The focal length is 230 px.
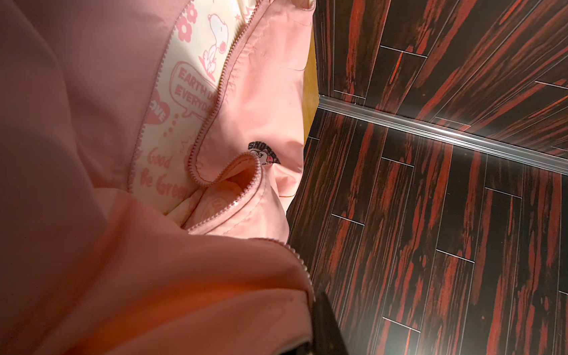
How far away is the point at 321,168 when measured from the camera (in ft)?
2.548

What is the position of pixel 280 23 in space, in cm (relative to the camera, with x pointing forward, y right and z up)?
(22.5, -0.2, 14.2)

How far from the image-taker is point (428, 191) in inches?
27.22

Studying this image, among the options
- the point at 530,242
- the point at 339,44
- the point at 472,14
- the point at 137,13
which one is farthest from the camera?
the point at 530,242

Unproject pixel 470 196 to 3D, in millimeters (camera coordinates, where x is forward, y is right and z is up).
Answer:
(663, 600, -57)

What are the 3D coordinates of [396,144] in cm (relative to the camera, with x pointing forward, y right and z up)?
(74.7, 39.4, 10.7)

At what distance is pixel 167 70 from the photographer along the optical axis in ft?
0.614

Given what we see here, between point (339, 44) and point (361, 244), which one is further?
point (361, 244)

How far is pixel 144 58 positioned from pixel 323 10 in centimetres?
46.4

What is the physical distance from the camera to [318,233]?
72.5 cm

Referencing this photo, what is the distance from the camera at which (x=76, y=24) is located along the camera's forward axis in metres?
0.129

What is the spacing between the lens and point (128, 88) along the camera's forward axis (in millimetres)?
163

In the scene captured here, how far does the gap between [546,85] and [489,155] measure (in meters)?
0.309

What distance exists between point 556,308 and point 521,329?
0.115 meters

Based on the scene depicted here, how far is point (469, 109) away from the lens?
580 mm

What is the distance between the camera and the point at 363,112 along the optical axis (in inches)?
30.34

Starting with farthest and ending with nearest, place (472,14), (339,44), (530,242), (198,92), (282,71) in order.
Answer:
(530,242), (339,44), (472,14), (282,71), (198,92)

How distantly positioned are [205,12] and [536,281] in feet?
3.194

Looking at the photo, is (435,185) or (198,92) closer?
(198,92)

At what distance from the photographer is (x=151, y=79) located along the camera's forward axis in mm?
177

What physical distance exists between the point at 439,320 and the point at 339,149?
1.858 ft

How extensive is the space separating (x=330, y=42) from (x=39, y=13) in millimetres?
567

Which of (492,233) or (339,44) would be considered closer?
(339,44)
